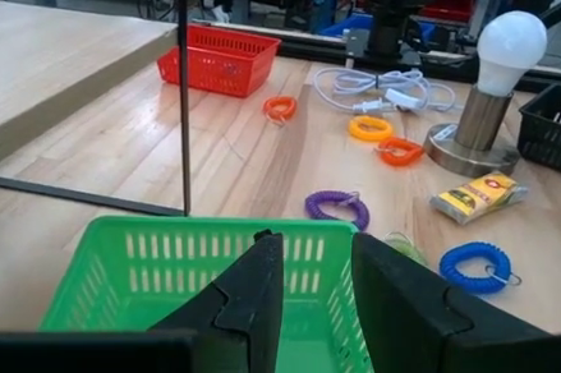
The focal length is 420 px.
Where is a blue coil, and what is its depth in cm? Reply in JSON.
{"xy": [490, 285], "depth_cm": 29.0}
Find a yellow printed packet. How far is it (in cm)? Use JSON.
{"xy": [492, 192], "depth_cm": 37.0}
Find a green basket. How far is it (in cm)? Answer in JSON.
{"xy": [146, 261], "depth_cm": 24.8}
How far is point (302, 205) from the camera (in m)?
0.364
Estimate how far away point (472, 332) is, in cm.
5.7
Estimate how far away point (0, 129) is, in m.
0.138
